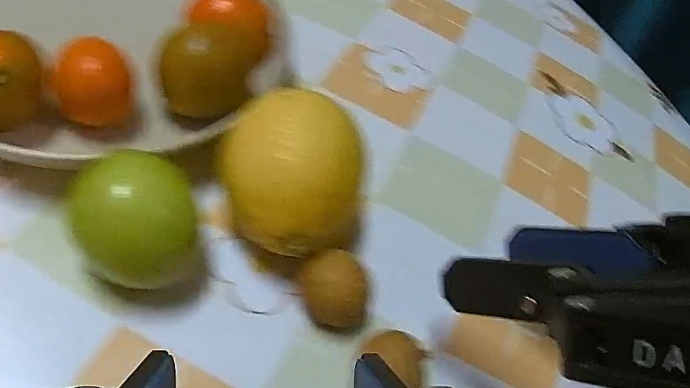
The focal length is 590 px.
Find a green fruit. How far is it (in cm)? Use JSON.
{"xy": [132, 208], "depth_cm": 18.8}
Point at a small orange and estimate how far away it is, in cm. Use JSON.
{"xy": [93, 77], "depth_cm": 22.8}
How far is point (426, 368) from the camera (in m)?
0.22
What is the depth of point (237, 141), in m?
0.21
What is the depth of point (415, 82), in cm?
32.8
